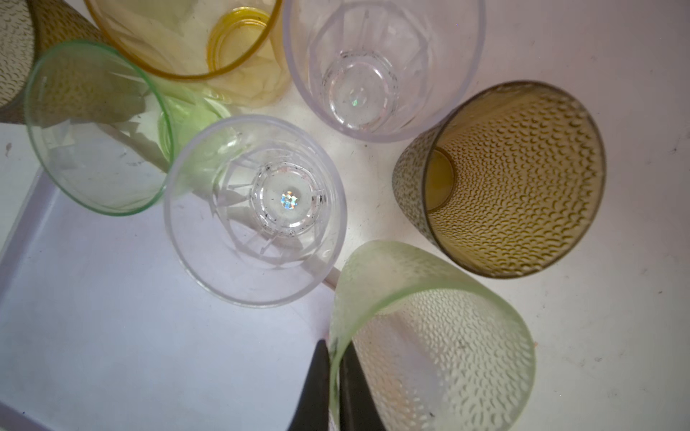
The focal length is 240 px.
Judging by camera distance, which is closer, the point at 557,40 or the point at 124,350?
the point at 557,40

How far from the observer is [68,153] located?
0.421 feet

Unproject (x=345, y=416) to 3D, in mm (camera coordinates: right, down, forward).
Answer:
(3, 47, 60)

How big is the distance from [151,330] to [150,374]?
0.133 feet

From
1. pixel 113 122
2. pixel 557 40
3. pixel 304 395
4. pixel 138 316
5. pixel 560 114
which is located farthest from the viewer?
pixel 138 316

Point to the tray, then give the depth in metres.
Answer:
(112, 336), 0.215 metres

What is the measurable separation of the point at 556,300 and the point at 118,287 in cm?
38.5

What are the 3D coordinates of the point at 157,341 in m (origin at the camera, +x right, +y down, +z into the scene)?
(-0.157, 0.105, 0.216)

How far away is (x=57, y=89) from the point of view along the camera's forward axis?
120 millimetres

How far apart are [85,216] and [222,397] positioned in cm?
19.0

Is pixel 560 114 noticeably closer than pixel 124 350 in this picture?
Yes

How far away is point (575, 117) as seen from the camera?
95 millimetres

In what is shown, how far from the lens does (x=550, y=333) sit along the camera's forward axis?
0.22 meters

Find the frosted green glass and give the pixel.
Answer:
(428,354)

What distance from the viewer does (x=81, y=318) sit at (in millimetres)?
212

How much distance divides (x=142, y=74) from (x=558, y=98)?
0.17 m

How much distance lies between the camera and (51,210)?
0.20 meters

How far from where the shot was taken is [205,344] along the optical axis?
0.22 m

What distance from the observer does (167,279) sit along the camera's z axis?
8.28 inches
